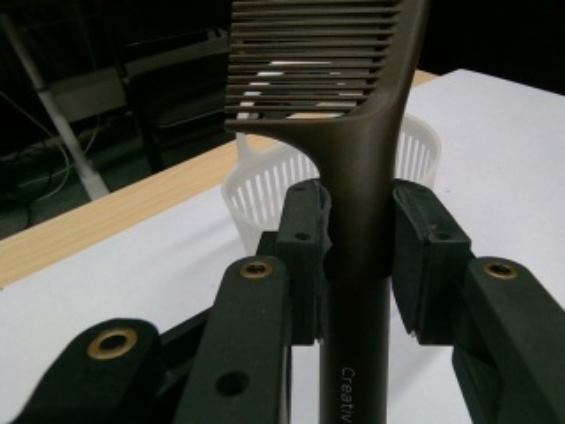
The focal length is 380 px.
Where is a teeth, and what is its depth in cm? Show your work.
Position in the image: (309, 46)
Edges: (230, 59), (384, 59)
Apparent size = 384 - 230 = 154 px
True size ≈ 4.1 cm
Depth = focal length × true size / apparent size = 380 × 4.1 / 154 = 10.1 cm
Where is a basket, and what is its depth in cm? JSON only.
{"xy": [271, 168], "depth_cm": 24.8}
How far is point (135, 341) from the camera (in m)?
0.061
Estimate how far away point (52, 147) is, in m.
1.657
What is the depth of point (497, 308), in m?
0.063
